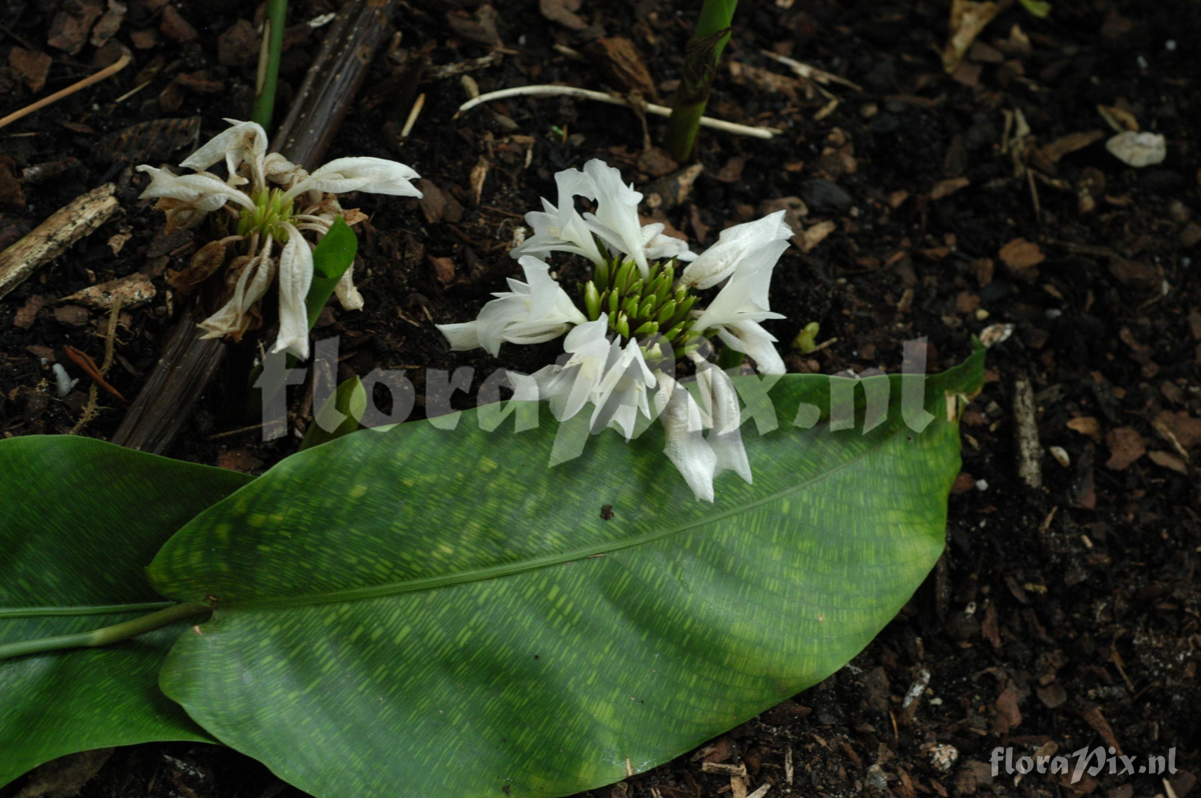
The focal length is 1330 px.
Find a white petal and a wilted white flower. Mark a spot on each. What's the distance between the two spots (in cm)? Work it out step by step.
White petal: pixel (360, 178), depth ≈ 34.7 cm
Wilted white flower: pixel (270, 220), depth ≈ 33.9 cm
Offset in the image plane ≈ 2.5 cm
Depth offset = 34.7 - 33.9 = 0.8 cm
Total distance = √(offset in the image plane² + depth offset²) = √(2.5² + 0.8²) = 2.6 cm
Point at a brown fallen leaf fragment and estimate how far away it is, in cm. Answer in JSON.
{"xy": [117, 293], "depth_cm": 39.3}
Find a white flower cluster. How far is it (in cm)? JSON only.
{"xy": [647, 309], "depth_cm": 36.9}
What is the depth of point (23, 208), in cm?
40.4
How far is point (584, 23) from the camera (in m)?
0.493
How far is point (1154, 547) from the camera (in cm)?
46.4
